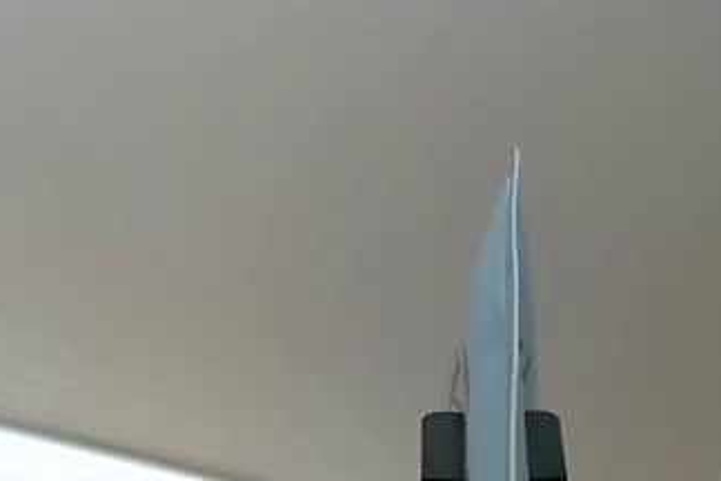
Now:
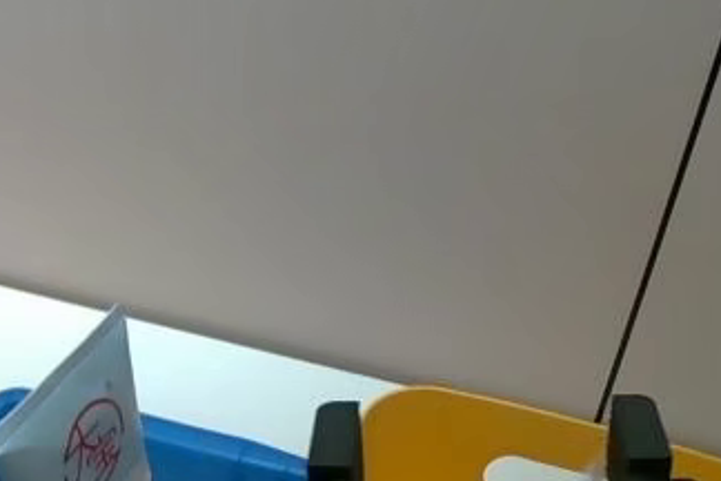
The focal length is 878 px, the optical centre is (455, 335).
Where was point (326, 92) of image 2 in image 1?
[448, 287]
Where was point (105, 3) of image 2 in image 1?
[258, 218]
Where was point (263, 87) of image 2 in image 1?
[392, 285]
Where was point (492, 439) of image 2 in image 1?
out of view
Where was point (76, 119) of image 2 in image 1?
[225, 315]
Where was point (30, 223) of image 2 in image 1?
[175, 406]
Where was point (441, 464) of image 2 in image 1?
out of view
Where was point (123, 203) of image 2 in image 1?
[261, 387]
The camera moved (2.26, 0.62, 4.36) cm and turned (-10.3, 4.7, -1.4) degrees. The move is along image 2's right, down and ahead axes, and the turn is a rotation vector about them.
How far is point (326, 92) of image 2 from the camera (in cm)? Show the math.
Same point in image 1: (448, 287)
Lens distortion: small
Corrected for the turn = (448, 287) rotated by (10.3, -4.7, 1.4) degrees = (378, 124)
Disparity in x = 378 − 326 = 52 px
Pixels from centre = 378 − 455 = -77 px
Depth = (focal length × move right − pixels from centre × move ahead) / disparity = (878 × 2.26 − (-77) × 4.36) / 52 = (1984.28 − (-335.72)) / 52 = 2320 / 52 = 44.6 cm
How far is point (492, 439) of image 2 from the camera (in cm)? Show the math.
Same point in image 1: out of view, so can't triangulate
Estimated depth ≈ 40.7 cm
